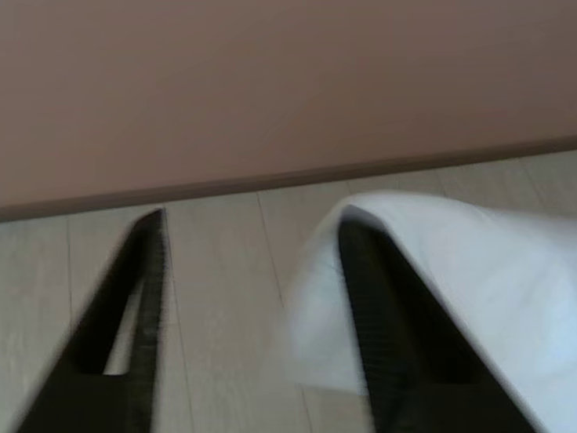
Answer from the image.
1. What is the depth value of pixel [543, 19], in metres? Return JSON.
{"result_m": 0.827}
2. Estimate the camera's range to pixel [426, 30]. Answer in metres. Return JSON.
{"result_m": 0.790}
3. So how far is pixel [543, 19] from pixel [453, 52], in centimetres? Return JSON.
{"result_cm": 12.5}
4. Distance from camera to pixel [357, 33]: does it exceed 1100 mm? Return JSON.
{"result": false}
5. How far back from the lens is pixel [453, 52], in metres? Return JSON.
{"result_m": 0.845}
